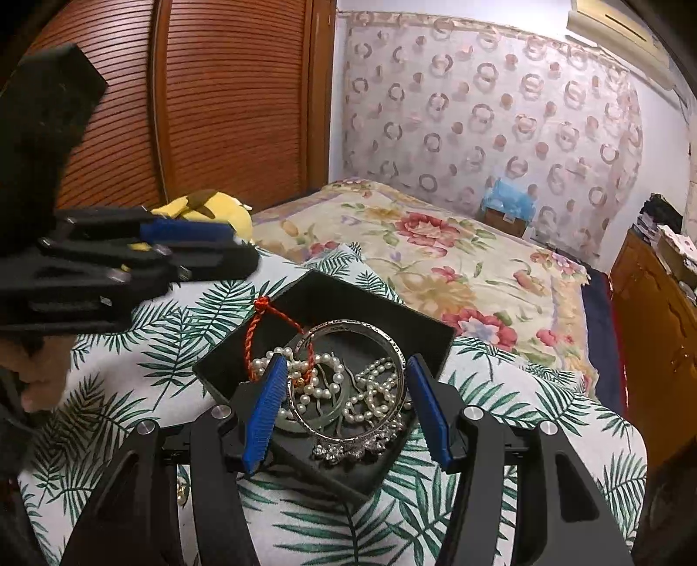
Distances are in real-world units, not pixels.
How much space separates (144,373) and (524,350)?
2.420ft

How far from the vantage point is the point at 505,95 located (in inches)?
45.87

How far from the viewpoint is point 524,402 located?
18.1 centimetres

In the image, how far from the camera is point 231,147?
2.733 ft

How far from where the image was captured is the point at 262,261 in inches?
12.85

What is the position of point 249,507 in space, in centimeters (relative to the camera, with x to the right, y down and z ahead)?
(-6.3, 13.7, 12.4)

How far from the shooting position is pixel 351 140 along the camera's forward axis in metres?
1.957

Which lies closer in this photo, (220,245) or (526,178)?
(220,245)

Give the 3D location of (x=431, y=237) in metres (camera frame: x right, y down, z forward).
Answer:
(0.330, -0.224, 1.005)

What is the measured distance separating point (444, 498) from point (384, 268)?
2.320 feet

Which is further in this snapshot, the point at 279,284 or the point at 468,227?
the point at 468,227

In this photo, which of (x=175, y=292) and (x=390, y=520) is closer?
(x=390, y=520)

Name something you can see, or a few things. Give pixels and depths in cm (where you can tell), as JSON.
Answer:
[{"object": "patterned curtain", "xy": [479, 122], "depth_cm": 138.3}, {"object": "red cord bracelet", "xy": [257, 335]}, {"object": "silver bangle", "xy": [349, 379]}, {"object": "black box", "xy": [375, 305], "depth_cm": 20.2}, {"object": "leaf-print cloth", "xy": [144, 348], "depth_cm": 21.2}, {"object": "flower blanket", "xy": [436, 253], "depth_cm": 91.2}]

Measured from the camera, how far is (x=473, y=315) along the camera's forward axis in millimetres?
658

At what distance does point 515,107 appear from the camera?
1179 mm

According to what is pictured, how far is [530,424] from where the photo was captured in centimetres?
16.5

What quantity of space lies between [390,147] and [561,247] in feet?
4.872

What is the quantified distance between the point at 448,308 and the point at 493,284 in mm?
247
